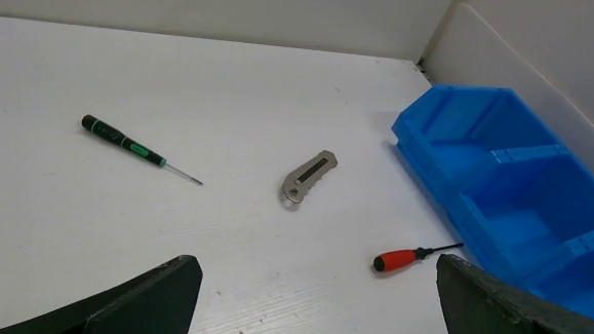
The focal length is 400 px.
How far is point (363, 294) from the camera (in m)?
0.458
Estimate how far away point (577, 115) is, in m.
0.689
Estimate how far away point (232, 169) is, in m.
0.497
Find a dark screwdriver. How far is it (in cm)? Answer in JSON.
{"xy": [92, 124], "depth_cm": 44.1}
